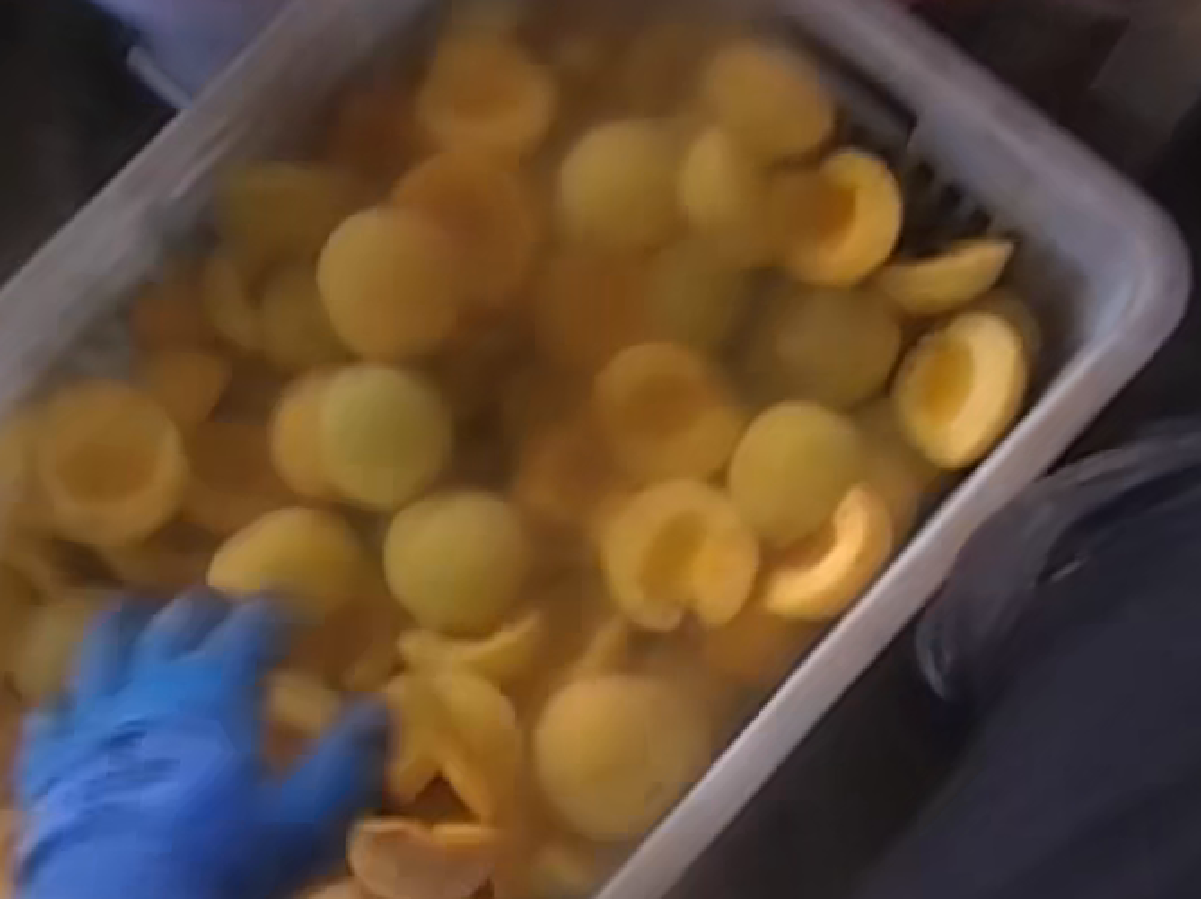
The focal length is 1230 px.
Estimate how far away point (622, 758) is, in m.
0.473
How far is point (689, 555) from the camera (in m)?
0.502
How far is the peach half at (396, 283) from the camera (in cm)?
52.6
